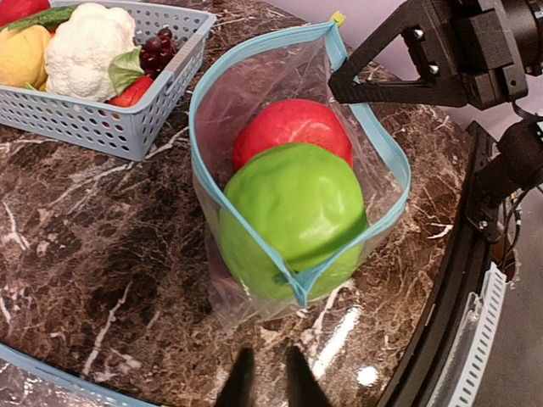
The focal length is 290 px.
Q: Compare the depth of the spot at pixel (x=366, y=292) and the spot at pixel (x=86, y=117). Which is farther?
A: The spot at pixel (x=366, y=292)
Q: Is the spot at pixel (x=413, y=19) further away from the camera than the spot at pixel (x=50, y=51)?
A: Nope
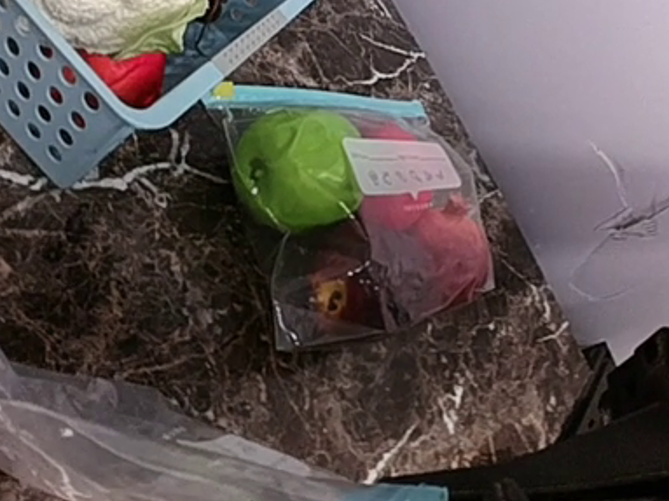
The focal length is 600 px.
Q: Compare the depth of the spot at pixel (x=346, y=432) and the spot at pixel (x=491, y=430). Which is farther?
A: The spot at pixel (x=491, y=430)
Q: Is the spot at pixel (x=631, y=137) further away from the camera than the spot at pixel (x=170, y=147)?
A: Yep
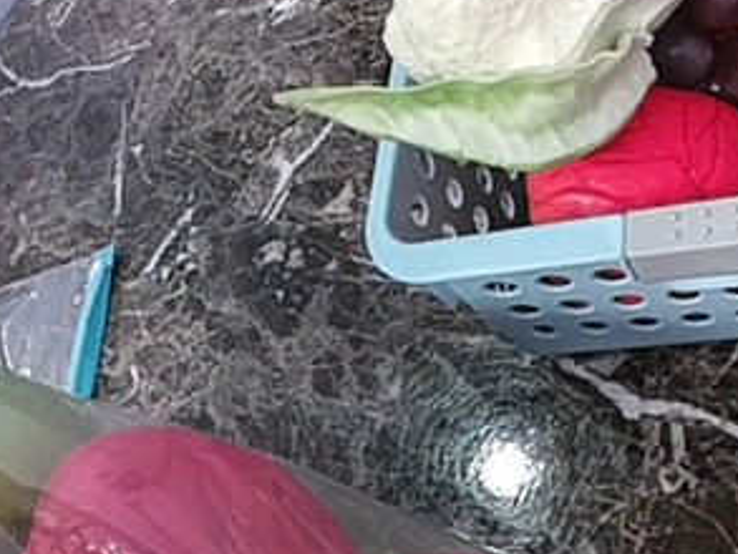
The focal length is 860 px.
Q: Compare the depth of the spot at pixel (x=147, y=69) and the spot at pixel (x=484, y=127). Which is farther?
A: The spot at pixel (x=147, y=69)
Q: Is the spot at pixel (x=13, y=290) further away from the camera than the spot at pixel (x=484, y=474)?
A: Yep
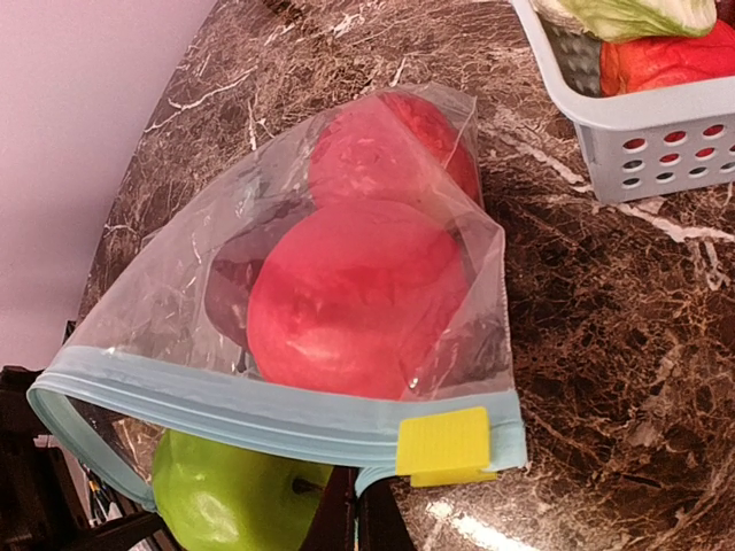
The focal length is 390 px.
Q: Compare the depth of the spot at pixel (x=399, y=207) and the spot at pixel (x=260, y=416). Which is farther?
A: The spot at pixel (x=399, y=207)
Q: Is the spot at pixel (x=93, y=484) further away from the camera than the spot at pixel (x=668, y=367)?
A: Yep
